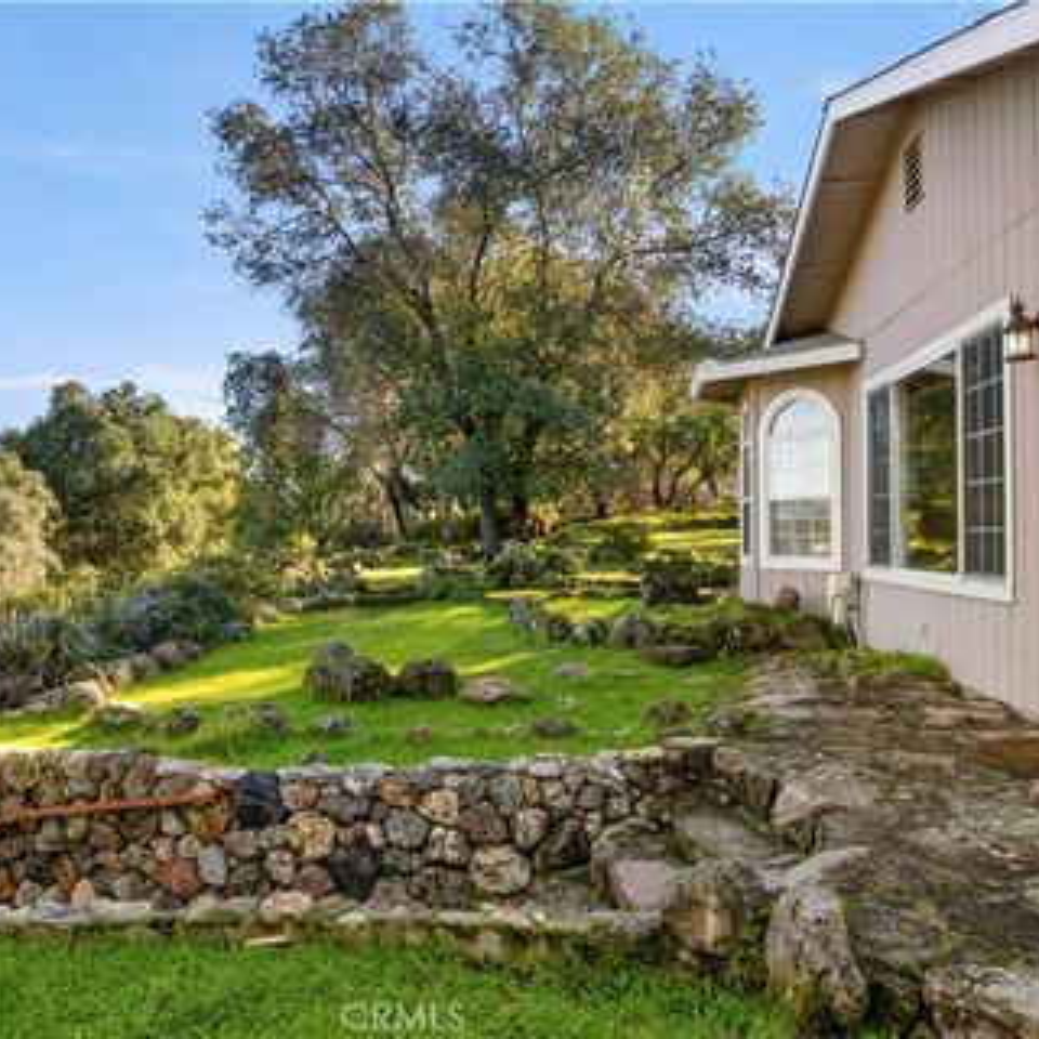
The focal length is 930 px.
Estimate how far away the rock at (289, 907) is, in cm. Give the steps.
Edges: (258, 909), (314, 902)
Actual span ≈ 23.8 cm
Span in the image = √((314 - 258)² + (909 - 902)²) = 56 px
Distance from the camera = focal length · actual span / span in the image = 930 · 23.8 / 56 = 395.2 cm
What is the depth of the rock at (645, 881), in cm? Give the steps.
Edges: (607, 870), (682, 870)
Actual span ≈ 36.4 cm
Span in the image = 682 - 607 = 75 px
Distance from the camera = focal length · actual span / span in the image = 930 · 36.4 / 75 = 451.4 cm
